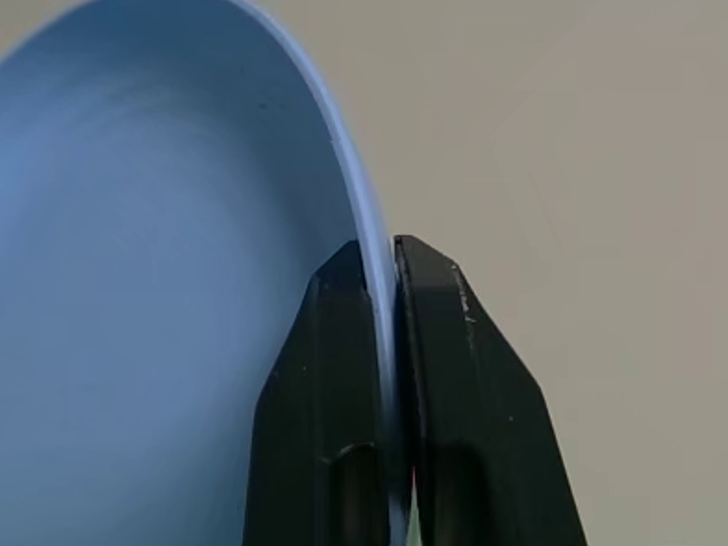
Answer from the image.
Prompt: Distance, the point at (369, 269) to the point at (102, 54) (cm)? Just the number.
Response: 12.7

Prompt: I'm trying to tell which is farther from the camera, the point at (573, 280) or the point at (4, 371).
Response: point at (573, 280)

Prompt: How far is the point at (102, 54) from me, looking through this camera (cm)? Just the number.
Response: 19.6

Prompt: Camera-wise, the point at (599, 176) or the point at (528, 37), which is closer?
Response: point at (599, 176)

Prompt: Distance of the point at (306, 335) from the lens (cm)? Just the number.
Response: 10.2

